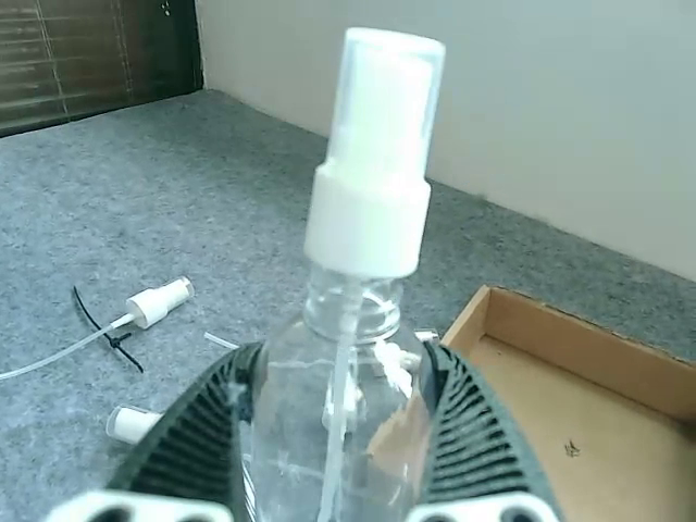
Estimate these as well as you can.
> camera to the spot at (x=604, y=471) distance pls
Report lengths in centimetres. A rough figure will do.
I'd say 26 centimetres.
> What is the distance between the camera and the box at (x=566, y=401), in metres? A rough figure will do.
The box at (x=566, y=401) sits about 0.30 metres away.
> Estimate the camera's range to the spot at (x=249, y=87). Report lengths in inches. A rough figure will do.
Approximately 26 inches.
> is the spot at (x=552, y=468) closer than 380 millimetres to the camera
yep
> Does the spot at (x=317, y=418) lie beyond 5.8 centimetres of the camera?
yep
